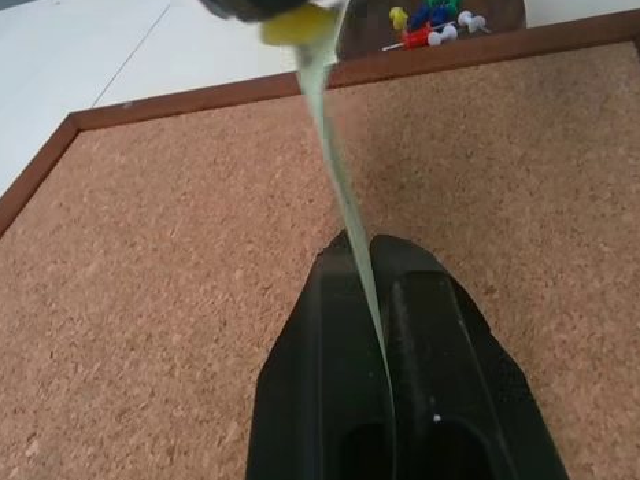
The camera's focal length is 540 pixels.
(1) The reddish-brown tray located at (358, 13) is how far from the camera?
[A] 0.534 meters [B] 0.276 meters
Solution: B
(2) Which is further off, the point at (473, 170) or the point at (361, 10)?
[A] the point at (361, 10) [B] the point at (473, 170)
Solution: A
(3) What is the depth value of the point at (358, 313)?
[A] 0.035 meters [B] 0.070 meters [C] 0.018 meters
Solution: B
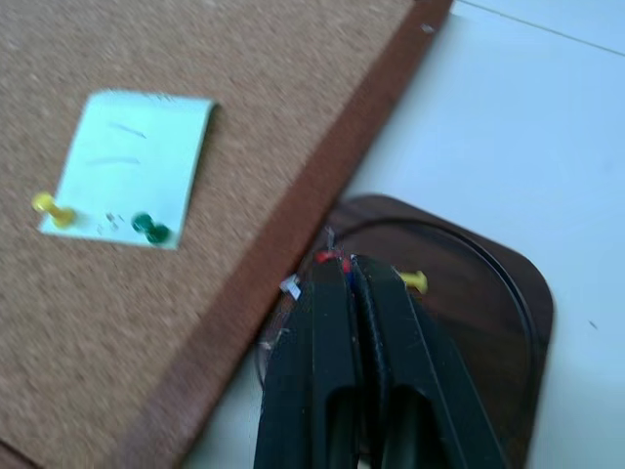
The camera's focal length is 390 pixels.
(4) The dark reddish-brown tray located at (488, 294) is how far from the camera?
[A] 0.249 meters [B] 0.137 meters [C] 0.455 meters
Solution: B
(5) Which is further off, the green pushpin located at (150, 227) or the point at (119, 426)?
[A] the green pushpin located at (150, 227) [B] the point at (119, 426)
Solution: A
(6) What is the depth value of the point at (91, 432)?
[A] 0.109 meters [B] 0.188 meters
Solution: A
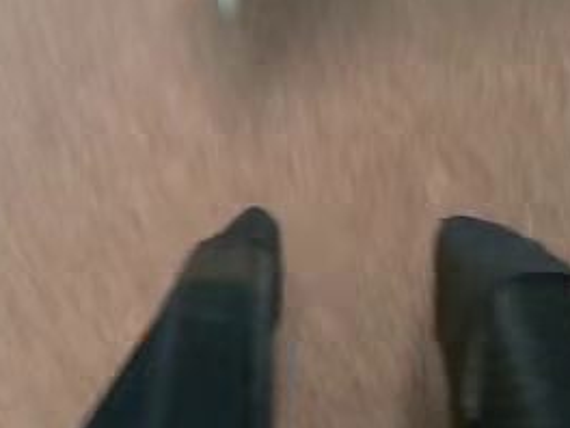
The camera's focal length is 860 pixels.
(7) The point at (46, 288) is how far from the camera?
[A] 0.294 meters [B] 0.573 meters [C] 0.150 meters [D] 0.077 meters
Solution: C
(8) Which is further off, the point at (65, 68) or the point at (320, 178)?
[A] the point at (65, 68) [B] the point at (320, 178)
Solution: A
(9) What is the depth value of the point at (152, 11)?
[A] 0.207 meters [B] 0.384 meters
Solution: A
